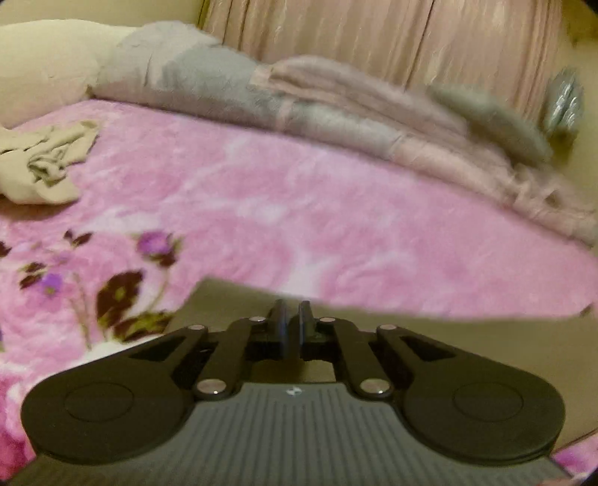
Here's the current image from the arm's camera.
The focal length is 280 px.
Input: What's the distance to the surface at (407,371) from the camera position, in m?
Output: 0.064 m
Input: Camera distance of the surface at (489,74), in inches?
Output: 53.6 in
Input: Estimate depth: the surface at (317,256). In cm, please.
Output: 25.0 cm
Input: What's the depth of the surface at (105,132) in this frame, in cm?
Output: 39.4 cm
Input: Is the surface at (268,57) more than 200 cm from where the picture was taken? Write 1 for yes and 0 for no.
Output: 0
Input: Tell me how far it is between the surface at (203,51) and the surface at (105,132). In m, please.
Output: 0.383 m
